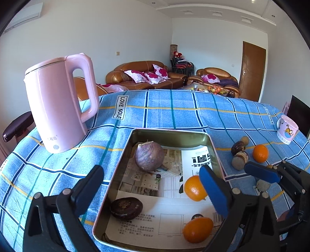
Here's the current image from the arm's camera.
Is the purple round fruit @ x=149, y=156 at less than 10 cm from the camera? (yes/no)
No

Is the pink kettle @ x=56, y=108 at less than 40 cm from the camera? (yes/no)
Yes

Is the dark brown fruit @ x=126, y=208 at less than 7 cm from the camera? (yes/no)
No

Is the tin tray @ x=170, y=133 at less than 30 cm from the camera? (yes/no)
Yes

Is the spot at x=193, y=104 at less than 30 cm from the camera? (yes/no)
No

